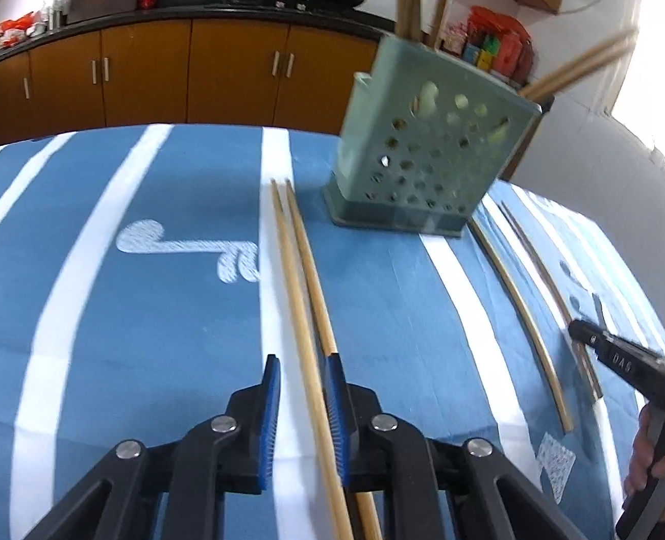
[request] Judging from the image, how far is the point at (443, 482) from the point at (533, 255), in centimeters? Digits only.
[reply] 33.1
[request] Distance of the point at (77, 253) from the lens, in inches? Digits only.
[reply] 6.2
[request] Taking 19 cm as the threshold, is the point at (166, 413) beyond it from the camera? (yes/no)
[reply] no
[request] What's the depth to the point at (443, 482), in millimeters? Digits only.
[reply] 64
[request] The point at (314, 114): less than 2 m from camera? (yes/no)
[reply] yes
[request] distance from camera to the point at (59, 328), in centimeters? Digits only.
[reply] 12.2
